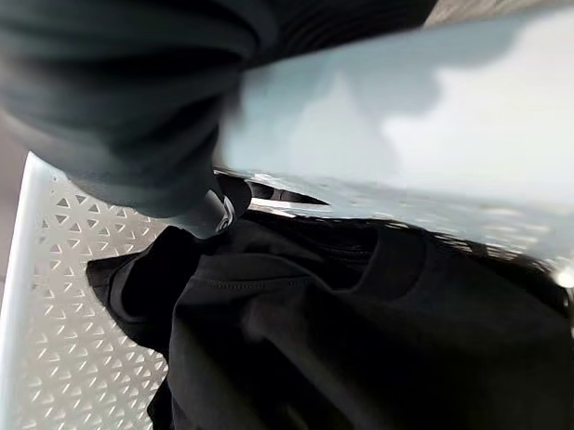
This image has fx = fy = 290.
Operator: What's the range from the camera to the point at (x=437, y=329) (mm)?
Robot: 120
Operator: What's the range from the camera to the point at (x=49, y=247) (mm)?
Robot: 174
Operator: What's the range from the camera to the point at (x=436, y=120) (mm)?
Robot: 44
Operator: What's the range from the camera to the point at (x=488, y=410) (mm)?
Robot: 111
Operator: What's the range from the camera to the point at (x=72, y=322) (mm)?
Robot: 191
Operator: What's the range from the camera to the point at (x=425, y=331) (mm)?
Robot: 122
